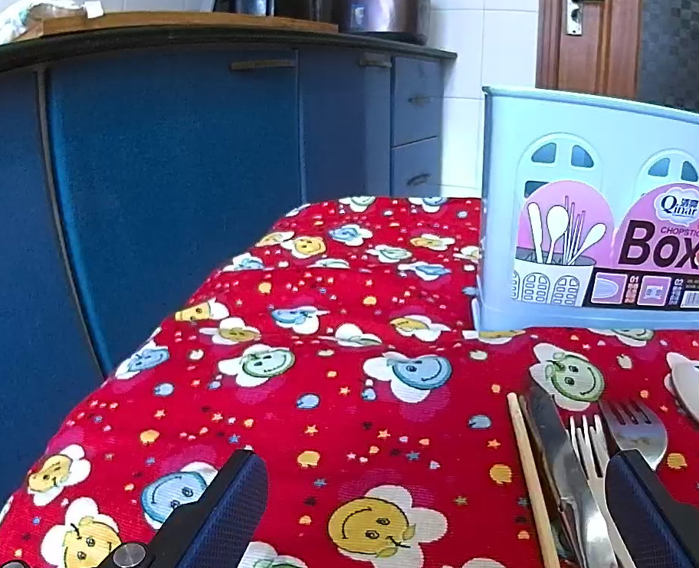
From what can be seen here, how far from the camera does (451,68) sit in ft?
4.518

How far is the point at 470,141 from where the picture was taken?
1.443m

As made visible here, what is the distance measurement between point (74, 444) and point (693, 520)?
0.235 metres

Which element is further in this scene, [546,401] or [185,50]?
[185,50]

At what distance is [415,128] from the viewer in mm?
1263

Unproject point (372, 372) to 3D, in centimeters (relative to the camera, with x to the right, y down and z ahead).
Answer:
(1.0, 4.0, 21.3)

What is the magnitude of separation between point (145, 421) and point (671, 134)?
288mm

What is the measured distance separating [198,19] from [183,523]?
1.993ft

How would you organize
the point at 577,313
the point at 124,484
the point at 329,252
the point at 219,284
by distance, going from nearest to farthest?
the point at 124,484 < the point at 577,313 < the point at 219,284 < the point at 329,252

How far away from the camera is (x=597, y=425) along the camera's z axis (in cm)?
16.8

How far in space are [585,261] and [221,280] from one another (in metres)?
0.259

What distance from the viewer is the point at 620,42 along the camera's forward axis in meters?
1.091

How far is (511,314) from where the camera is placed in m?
0.251

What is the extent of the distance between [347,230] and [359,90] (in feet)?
2.099

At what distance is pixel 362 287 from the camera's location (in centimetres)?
32.5

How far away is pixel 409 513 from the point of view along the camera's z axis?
0.149 meters

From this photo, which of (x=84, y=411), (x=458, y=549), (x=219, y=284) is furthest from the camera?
(x=219, y=284)

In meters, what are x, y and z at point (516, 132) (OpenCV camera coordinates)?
(0.078, -0.075, 0.211)

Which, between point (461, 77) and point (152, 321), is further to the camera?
point (461, 77)

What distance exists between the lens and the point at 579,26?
1.129m

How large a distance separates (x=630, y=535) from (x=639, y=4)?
4.884 feet

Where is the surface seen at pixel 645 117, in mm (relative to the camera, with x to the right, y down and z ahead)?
(138, -85, 187)

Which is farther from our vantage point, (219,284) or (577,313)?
(219,284)
